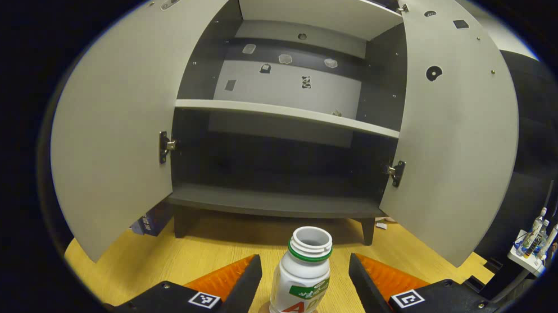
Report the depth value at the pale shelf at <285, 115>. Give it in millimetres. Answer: 297
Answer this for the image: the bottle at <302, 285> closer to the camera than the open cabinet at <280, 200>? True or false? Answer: True.
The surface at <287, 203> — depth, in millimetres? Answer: 341
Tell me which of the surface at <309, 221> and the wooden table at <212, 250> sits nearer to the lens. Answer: wooden table at <212, 250>
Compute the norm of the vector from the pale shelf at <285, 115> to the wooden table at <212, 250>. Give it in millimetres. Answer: 334
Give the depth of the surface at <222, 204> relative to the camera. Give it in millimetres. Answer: 305
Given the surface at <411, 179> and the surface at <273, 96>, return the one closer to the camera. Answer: surface at <411, 179>
